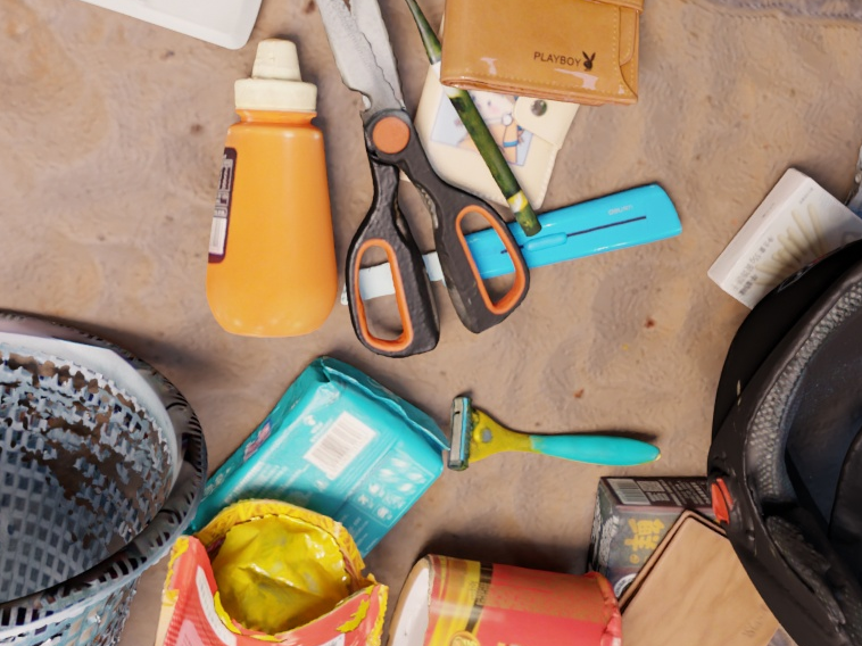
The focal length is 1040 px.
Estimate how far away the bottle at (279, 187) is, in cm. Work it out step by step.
Edges: (271, 39), (271, 338)
Real size across the line of sight ≈ 15.3 cm
Size in pixels = 338 - 39 = 299 px
Distance = focal length × real size / size in pixels = 1040 × 15.3 / 299 = 53.2 cm
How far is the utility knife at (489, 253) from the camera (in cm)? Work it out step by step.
Edges: (358, 285), (674, 208)
Real size across the line of sight ≈ 18.6 cm
Size in pixels = √((674 - 358)² + (285 - 208)²) = 325 px
Distance = focal length × real size / size in pixels = 1040 × 18.6 / 325 = 59.5 cm
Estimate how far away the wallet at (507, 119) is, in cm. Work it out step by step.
Edges: (414, 122), (556, 160)
Real size across the line of sight ≈ 8.0 cm
Size in pixels = √((556 - 414)² + (160 - 122)²) = 147 px
Distance = focal length × real size / size in pixels = 1040 × 8.0 / 147 = 56.6 cm
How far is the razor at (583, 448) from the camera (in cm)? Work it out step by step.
Edges: (448, 448), (659, 448)
Real size across the line of sight ≈ 12.7 cm
Size in pixels = 659 - 448 = 211 px
Distance = focal length × real size / size in pixels = 1040 × 12.7 / 211 = 62.6 cm
